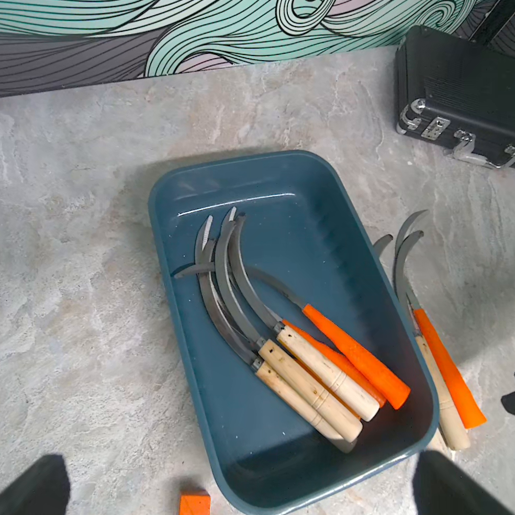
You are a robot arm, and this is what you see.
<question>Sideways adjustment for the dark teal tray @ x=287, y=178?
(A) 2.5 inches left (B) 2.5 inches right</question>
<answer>B</answer>
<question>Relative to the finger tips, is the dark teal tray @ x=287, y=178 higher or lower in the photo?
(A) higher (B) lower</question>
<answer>A</answer>
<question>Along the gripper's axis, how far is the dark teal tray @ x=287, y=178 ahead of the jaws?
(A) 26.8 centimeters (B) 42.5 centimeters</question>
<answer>B</answer>
